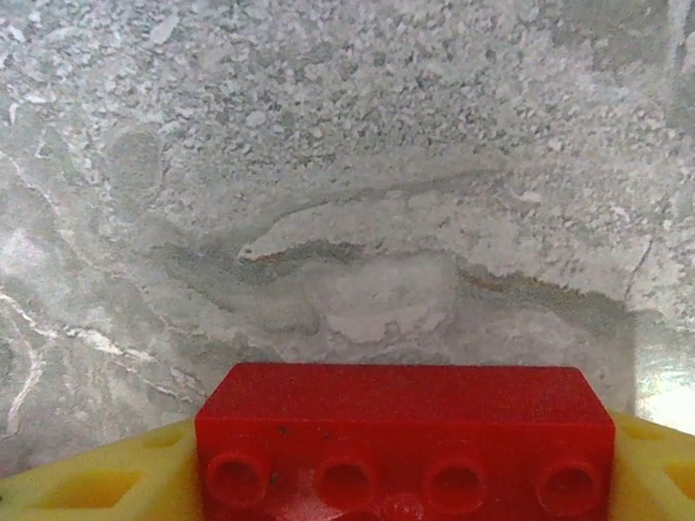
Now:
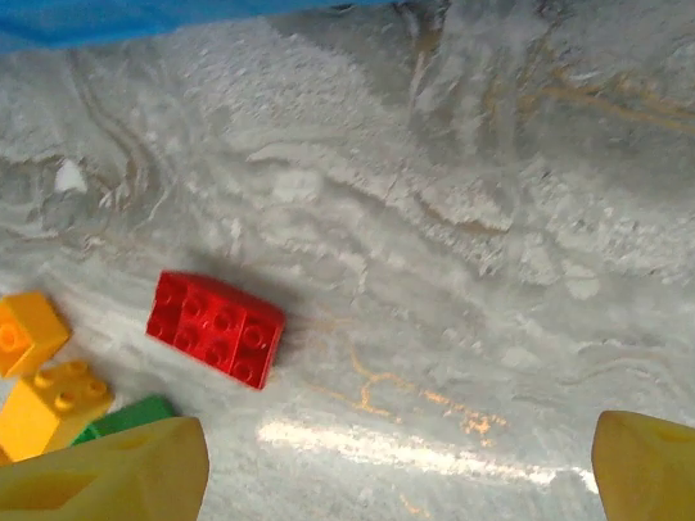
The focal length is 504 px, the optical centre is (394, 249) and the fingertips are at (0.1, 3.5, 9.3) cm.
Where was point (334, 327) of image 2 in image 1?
out of view
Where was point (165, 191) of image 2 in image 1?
[30, 366]
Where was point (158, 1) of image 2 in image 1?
out of view
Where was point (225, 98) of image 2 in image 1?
[135, 108]
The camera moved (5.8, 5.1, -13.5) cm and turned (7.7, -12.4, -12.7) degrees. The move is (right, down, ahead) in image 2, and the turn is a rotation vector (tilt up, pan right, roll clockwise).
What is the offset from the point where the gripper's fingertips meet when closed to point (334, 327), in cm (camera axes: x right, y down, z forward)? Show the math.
Match in image 1: out of view, so can't triangulate
Depth ≈ 22.0 cm
Right of the camera = (x − centre x) × depth ÷ focal length = (334 − 394) × 22.0 ÷ 504 = -2.6 cm
Down from the camera = (y − centre y) × depth ÷ focal length = (327 − 249) × 22.0 ÷ 504 = 3.4 cm
Offset = (right, down, depth) − fingertips = (-2.6, 3.4, 22.0) − (0.1, 3.5, 9.3) = (-2.7, -0.1, 12.7) cm
Between the fingers? no
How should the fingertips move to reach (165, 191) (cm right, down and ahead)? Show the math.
Match in image 1: (30, 366)
Lens distortion: small
Corrected for the turn = (30, 366) rotated by (-7.7, 12.4, 12.7) degrees = (146, 355)
Disparity in y = 355 − 191 = 164 px
Pixels from centre = 355 − 249 = 106 px
Depth = (focal length × move down − pixels from centre × move ahead) ÷ disparity = (504 × 5.1 − 106 × (-13.5)) ÷ 164 = (2570.4 − (-1431)) ÷ 164 = 4001.4 ÷ 164 = 24.4 cm
Right of the camera = (x − centre x) × depth ÷ focal length = (165 − 394) × 24.4 ÷ 504 = -11.1 cm
Down from the camera = (y − centre y) × depth ÷ focal length = (191 − 249) × 24.4 ÷ 504 = -2.8 cm
Offset = (right, down, depth) − fingertips = (-11.1, -2.8, 24.4) − (0.1, 3.5, 9.3) = (-11.2, -6.3, 15.1) cm
Between the fingers? no
